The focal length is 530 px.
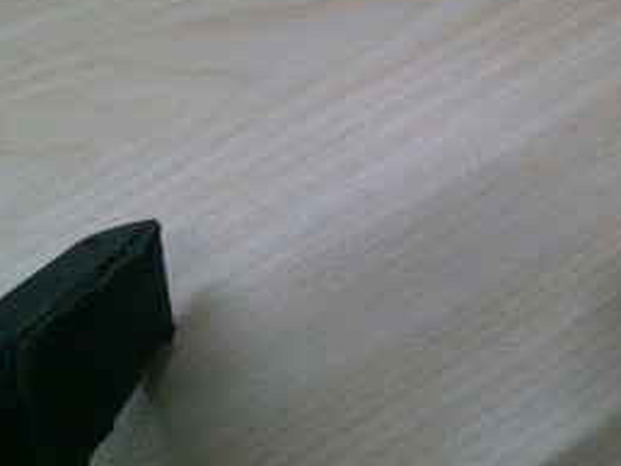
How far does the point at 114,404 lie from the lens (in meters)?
0.08

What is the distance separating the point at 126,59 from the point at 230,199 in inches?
1.93

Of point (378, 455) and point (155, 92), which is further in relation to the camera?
point (155, 92)

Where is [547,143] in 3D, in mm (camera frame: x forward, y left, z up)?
(111, -53, 20)

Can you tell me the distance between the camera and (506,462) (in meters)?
0.09

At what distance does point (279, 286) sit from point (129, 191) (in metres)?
0.04

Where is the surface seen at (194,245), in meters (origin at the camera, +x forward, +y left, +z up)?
(0.111, 0.023, -0.002)

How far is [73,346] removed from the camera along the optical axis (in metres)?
0.07

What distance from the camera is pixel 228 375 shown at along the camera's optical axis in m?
0.10

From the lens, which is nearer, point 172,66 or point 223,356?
point 223,356

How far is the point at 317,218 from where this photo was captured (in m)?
0.11

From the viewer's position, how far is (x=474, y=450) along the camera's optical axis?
0.294 ft

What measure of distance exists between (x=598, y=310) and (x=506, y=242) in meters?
0.02

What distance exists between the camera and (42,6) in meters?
0.14

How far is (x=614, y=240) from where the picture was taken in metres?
0.10

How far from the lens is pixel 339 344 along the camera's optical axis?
100 mm

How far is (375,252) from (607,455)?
55mm

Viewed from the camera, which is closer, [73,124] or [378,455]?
[378,455]

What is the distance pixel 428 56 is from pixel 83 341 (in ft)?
0.32

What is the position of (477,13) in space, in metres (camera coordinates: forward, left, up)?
(0.128, -0.043, 0.056)
